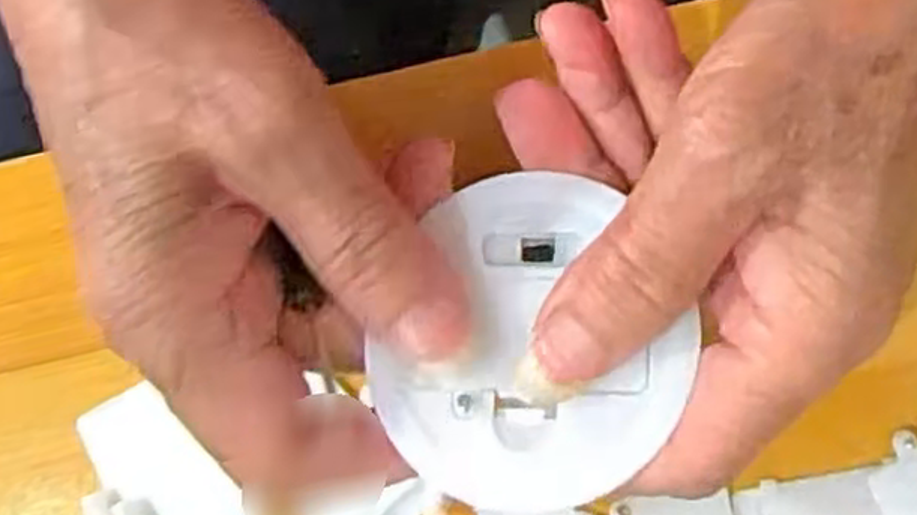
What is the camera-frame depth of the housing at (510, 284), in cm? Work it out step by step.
Edge pixels: (531, 170), (531, 514)
Actual span parallel to the image plane ≈ 7.0 cm
Apparent span = 514 − 170 = 344 px
Focal length ≈ 1060 px
Depth = focal length × actual span ÷ apparent span = 1060 × 7.0 ÷ 344 = 21.6 cm
